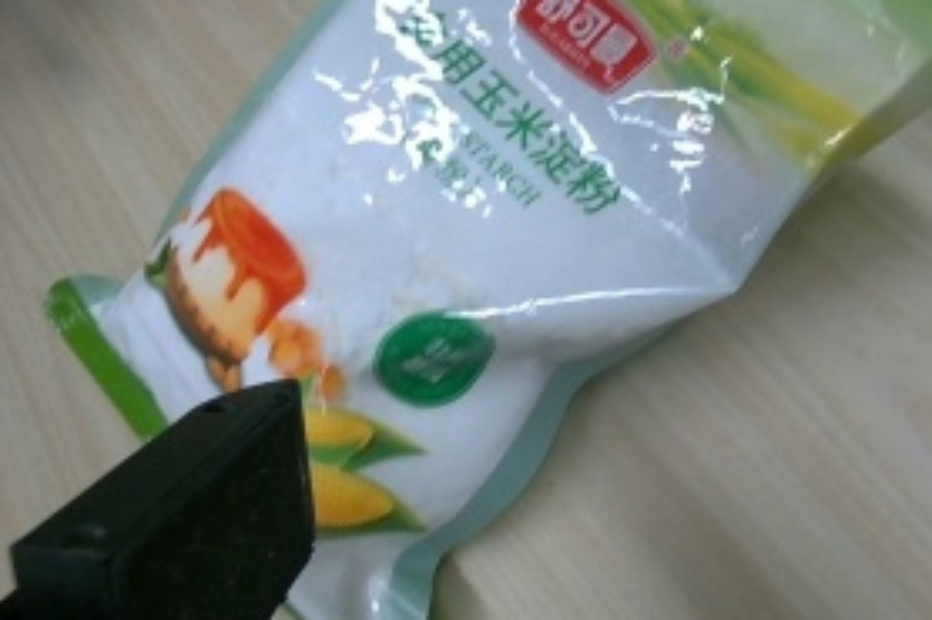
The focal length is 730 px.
Query: what depth is the red badge at
Report lengths in inches.
Result: 6.5in
Query: What's the z-distance of the starch bag from the camera in inches?
Result: 6.2in
Query: how wide the green round seal is in inches?
Result: 0.9in
